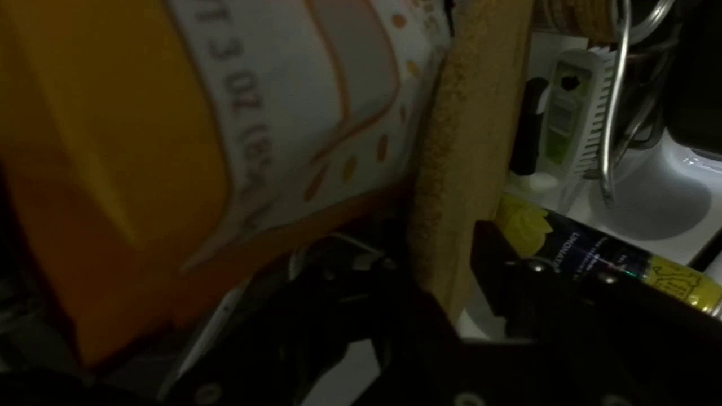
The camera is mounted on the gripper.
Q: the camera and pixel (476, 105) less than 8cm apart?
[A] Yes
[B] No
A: [B]
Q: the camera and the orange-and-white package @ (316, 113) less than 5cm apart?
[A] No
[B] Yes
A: [A]
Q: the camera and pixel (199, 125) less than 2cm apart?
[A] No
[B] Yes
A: [A]
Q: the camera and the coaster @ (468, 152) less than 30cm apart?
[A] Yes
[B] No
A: [A]
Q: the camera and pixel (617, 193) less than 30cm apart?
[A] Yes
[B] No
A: [B]
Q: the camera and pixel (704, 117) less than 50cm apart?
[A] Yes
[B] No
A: [A]
